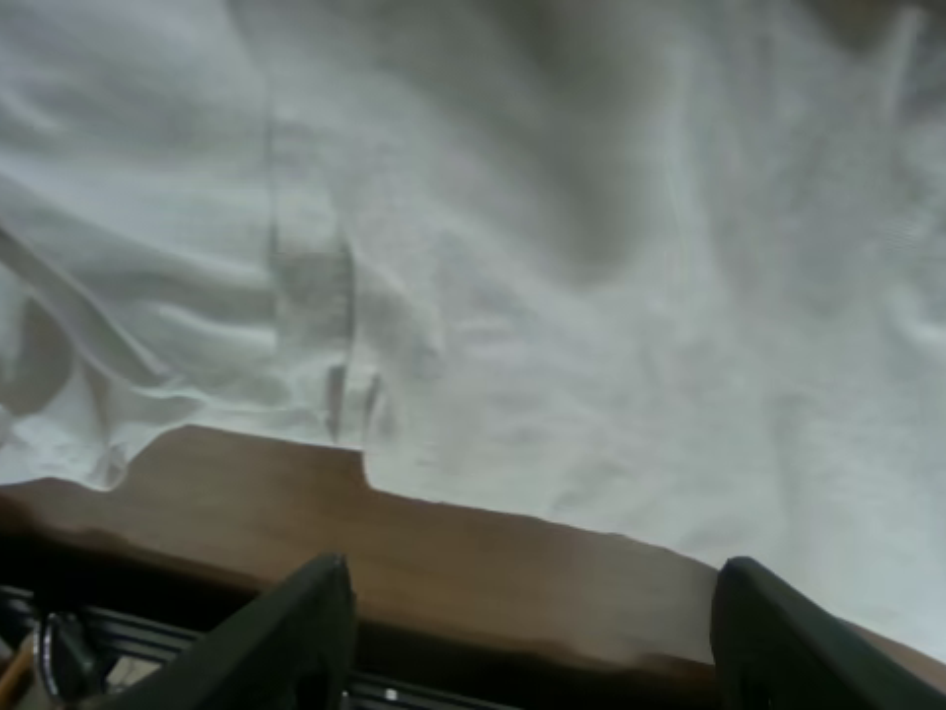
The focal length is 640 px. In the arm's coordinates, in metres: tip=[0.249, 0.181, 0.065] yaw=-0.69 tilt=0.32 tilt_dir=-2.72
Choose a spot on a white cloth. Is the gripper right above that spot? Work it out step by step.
White cloth: pixel (698, 267)
Going straight down, the gripper lands at: (580, 294)
Error right in the image ≈ 0.026 m
Error up in the image ≈ 0.010 m
Image right, in the arm's axes = (cos(yaw), sin(yaw)) = (cos(-0.69), sin(-0.69)) = (0.771, -0.637)
Image up, in the arm's axes = (-sin(yaw), cos(yaw)) = (0.637, 0.771)
Move = error right × image right + error up × image up = 0.026 × (0.771, -0.637) + 0.010 × (0.637, 0.771) = (0.026, -0.009) m
Goal = tip + move = (0.249, 0.181) + (0.026, -0.009) = (0.275, 0.172) m
Distance to move = √(0.026² + (-0.009)²) = 0.028 m
Lined up (within 0.02 m)? 0.028 ≥ 0.02, so no
